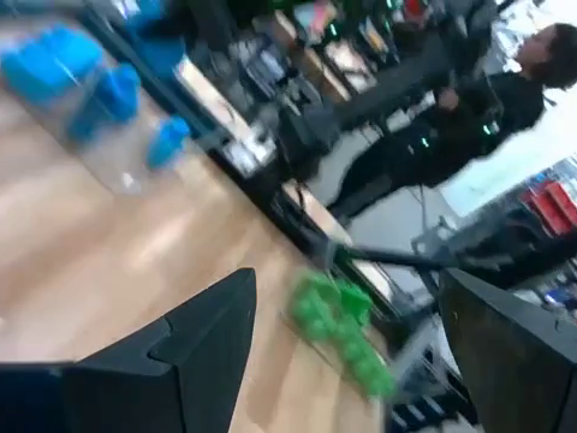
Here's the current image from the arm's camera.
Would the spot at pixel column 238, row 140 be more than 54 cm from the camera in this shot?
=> yes
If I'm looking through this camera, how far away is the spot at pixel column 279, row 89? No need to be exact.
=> 280 cm
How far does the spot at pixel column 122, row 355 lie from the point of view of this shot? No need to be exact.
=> 6 cm
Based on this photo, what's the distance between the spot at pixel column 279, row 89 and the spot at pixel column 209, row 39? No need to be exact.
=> 258 cm
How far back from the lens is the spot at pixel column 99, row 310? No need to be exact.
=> 37 cm
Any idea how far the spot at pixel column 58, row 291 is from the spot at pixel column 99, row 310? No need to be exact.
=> 4 cm
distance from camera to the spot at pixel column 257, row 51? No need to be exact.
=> 276 cm
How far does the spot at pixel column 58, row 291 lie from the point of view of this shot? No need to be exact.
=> 36 cm
